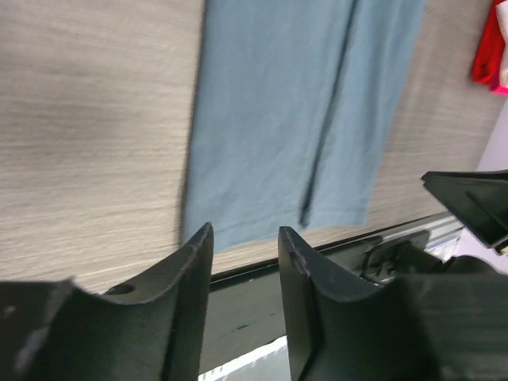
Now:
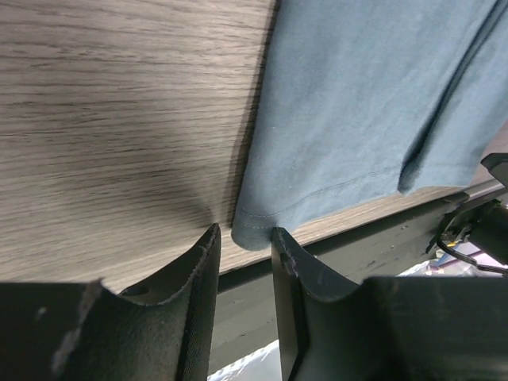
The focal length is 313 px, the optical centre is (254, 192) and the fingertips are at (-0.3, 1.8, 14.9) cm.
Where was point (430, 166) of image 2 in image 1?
[324, 210]
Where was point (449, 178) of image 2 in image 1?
[346, 220]
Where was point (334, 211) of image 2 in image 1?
[252, 240]
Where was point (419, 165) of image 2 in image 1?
[313, 209]
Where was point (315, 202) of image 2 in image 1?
[235, 232]
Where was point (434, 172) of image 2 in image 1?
[330, 215]
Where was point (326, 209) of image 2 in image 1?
[245, 238]
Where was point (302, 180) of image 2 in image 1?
[222, 216]
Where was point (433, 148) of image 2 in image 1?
[317, 196]
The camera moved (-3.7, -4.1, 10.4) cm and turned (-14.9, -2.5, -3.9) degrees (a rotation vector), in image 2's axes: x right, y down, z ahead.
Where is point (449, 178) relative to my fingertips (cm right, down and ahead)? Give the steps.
Match in image 1: (346, 220)
Lens distortion: small
Without the rotation = (346, 220) rotated by (14.9, 2.5, 3.9) degrees = (363, 145)
Parallax in x = 363 - 449 = -86 px
Pixels from centre = 363 - 254 = 109 px
Depth = (focal length × move right - pixels from centre × move ahead) / parallax = (313 × (-3.7) - 109 × 10.4) / (-86) = (-1158.1 - 1133.6) / (-86) = -2291.7 / (-86) = 26.6 cm
Right of the camera ≈ 16.8 cm
Down from the camera ≈ -1.1 cm
Offset = (right, down, depth) - fingertips = (16.8, -1.1, 26.6) - (-0.3, 1.8, 14.9) = (17.1, -2.9, 11.7) cm
Would the fingertips close on that exact spot? no
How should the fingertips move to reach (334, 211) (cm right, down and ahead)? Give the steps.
Match in image 1: (252, 240)
Lens distortion: small
Without the rotation = (252, 240) rotated by (14.9, 2.5, 3.9) degrees = (265, 158)
Parallax in x = 265 - 334 = -69 px
Pixels from centre = 265 - 254 = 11 px
Depth = (focal length × move right - pixels from centre × move ahead) / parallax = (313 × (-3.7) - 11 × 10.4) / (-69) = (-1158.1 - 114.4) / (-69) = -1272.5 / (-69) = 18.4 cm
Right of the camera = (x - centre x) × depth / focal length = (334 - 254) × 18.4 / 313 = 4.7 cm
Down from the camera = (y - centre y) × depth / focal length = (211 - 192) × 18.4 / 313 = 1.1 cm
Offset = (right, down, depth) - fingertips = (4.7, 1.1, 18.4) - (-0.3, 1.8, 14.9) = (5.0, -0.7, 3.5) cm
Would the fingertips close on that exact spot? no
